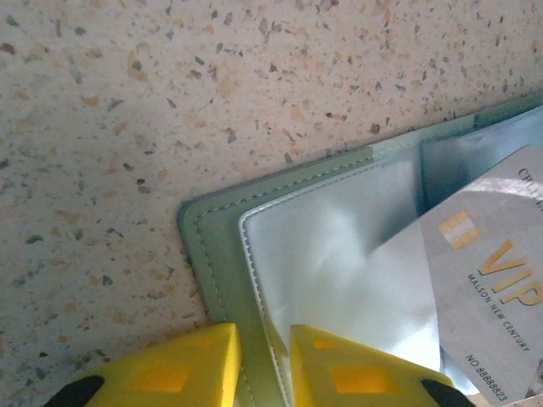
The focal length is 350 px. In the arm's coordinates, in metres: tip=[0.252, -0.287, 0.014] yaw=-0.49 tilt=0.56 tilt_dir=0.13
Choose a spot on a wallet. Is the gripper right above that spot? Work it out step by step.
Wallet: pixel (266, 239)
Where the gripper would land: (258, 338)
Gap right in the picture ≈ 0.002 m
Gap up in the picture ≈ 0.027 m
Picture right, in the arm's axes = (cos(yaw), sin(yaw)) = (cos(-0.49), sin(-0.49)) = (0.882, -0.471)
Picture up, in the arm's axes = (-sin(yaw), cos(yaw)) = (0.471, 0.882)
Move = gap right × picture right + gap up × picture up = 0.002 × (0.882, -0.471) + 0.027 × (0.471, 0.882) = (0.014, 0.023) m
Goal = tip + move = (0.252, -0.287) + (0.014, 0.023) = (0.266, -0.264) m
Distance to move = √(0.014² + 0.023²) = 0.027 m
Lined up (within 0.02 m)? 0.027 ≥ 0.02, so no
